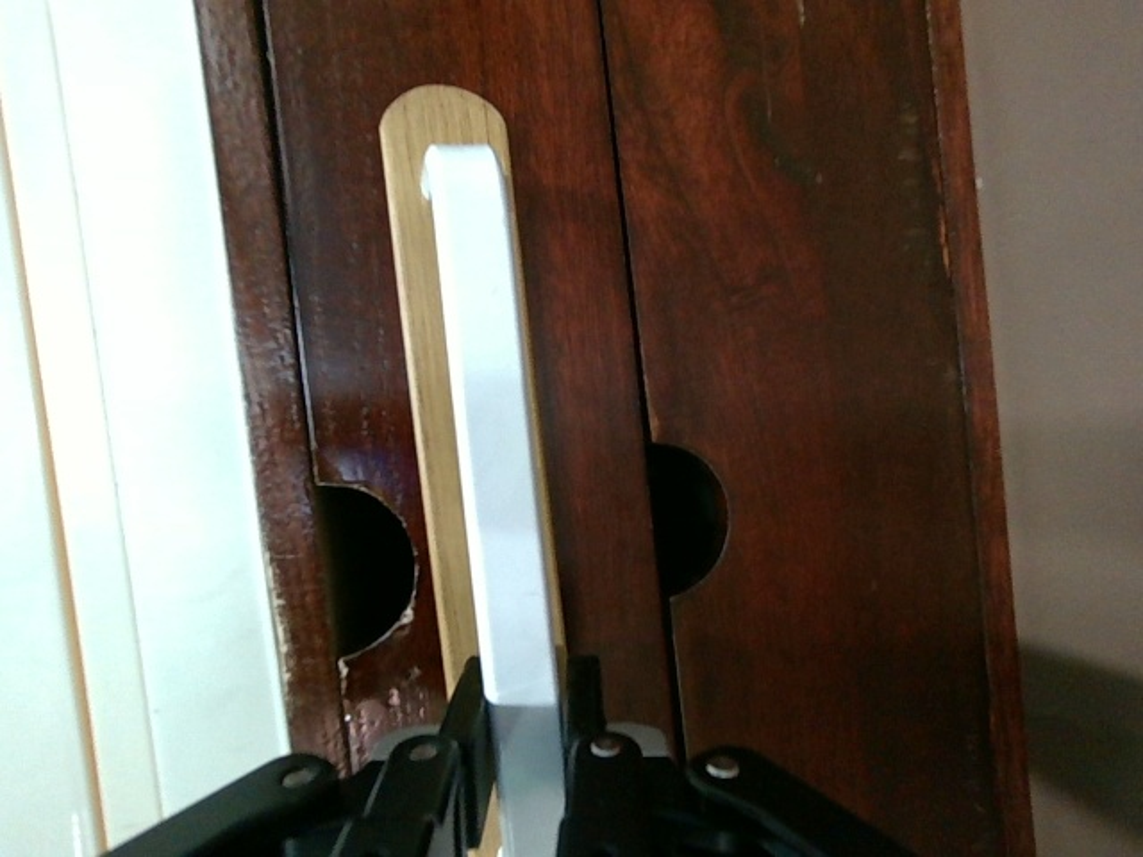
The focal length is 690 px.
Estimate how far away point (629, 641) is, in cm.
18.2
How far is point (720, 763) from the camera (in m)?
0.11
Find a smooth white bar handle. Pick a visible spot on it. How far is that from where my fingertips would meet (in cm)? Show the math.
Where the fingertips would meet: at (525, 660), depth ≈ 16.3 cm
Smooth white bar handle: at (461, 183), depth ≈ 13.7 cm
Ahead = object depth - fingertip depth = 13.7 - 16.3 = -2.6 cm
Right of the fingertips ≈ -1.1 cm
Down from the fingertips ≈ -10.3 cm
Straight-line distance = √(ahead² + right² + down²) = √((-2.6)² + (-1.1)² + (-10.3)²) = 10.7 cm
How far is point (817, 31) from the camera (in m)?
0.19
